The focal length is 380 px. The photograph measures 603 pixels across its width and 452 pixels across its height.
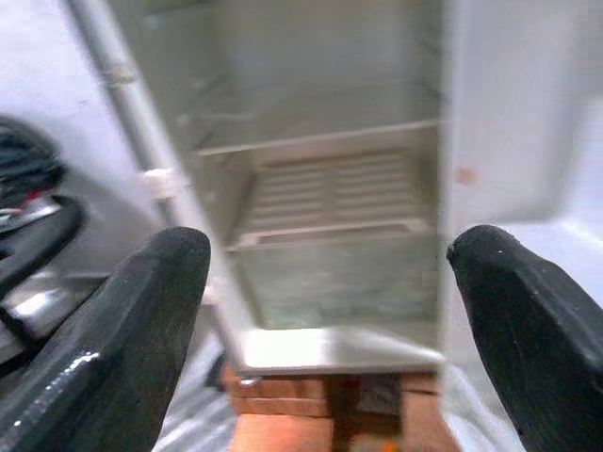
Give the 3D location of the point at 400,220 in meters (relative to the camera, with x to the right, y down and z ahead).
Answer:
(0.151, -0.004, 0.576)

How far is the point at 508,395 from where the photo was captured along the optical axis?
0.075 meters

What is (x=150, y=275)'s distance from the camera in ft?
0.230

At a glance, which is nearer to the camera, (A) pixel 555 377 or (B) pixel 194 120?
(A) pixel 555 377

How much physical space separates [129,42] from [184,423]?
2.674ft

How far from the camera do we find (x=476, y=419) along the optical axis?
1.559 feet

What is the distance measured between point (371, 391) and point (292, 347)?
268mm

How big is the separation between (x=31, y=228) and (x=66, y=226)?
6.8cm

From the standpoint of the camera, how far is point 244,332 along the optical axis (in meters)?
0.701

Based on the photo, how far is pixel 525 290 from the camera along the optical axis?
69 millimetres

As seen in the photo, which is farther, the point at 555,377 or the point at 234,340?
the point at 234,340

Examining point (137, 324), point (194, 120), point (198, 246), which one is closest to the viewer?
point (137, 324)

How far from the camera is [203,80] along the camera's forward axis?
605 mm

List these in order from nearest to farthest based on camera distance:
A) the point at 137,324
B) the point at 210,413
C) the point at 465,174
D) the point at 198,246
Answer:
1. the point at 137,324
2. the point at 198,246
3. the point at 465,174
4. the point at 210,413

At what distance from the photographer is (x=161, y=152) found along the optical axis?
477mm

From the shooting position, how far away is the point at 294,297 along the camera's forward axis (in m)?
0.709

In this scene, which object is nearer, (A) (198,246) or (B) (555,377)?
(B) (555,377)

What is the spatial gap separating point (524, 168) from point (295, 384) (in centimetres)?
58.6

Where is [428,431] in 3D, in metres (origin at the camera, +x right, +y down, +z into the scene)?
(0.205, 0.335, 0.611)

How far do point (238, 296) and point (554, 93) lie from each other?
552 millimetres

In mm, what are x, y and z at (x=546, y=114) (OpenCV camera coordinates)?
(182, -81, 280)

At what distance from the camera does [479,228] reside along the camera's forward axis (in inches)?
3.70

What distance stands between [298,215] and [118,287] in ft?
1.895
